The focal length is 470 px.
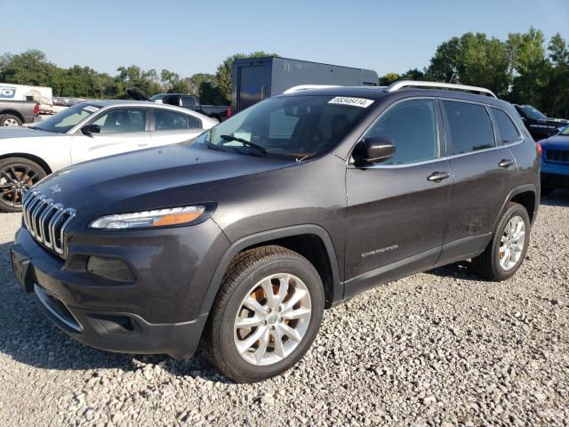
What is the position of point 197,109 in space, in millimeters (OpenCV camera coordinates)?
(-3430, -4098, 18547)

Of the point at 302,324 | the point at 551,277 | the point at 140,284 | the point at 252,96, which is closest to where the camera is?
the point at 140,284

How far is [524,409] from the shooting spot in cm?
259

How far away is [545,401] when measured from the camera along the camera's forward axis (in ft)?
8.73

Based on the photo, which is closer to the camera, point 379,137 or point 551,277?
point 379,137

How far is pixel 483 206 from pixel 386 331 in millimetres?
1403

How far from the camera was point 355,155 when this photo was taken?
3.03 m

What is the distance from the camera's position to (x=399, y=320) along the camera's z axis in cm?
358

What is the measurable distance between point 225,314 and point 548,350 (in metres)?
2.29

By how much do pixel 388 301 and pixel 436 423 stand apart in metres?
1.52

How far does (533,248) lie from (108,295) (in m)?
5.10

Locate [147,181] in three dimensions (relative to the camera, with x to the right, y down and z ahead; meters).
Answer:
(-0.78, -0.18, 2.65)

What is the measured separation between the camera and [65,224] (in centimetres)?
245

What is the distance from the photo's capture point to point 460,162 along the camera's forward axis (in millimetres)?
3713

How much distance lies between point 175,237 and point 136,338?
1.83ft

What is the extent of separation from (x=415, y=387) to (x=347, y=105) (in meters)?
1.94

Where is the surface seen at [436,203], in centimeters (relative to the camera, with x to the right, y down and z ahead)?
(113, -8, 347)

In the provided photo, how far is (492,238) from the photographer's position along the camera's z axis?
420cm

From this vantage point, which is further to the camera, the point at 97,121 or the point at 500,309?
the point at 97,121

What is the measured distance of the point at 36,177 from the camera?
645cm

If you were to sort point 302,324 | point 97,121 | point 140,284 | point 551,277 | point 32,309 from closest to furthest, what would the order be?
point 140,284
point 302,324
point 32,309
point 551,277
point 97,121

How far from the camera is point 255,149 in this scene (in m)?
3.25
